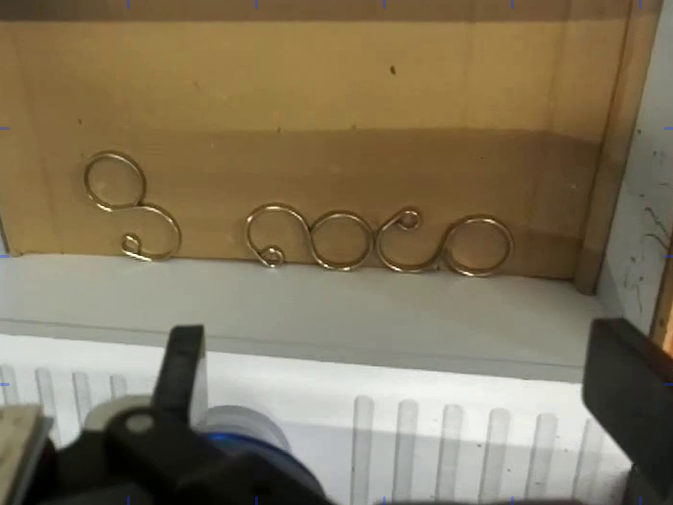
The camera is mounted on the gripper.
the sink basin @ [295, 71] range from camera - 350mm
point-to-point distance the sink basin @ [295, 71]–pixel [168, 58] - 66mm
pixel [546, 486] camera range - 305mm
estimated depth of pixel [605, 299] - 348mm
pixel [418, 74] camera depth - 344mm
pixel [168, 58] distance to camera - 355mm
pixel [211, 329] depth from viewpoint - 324mm
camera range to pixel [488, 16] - 331mm
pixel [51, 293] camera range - 357mm
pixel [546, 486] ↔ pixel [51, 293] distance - 256mm
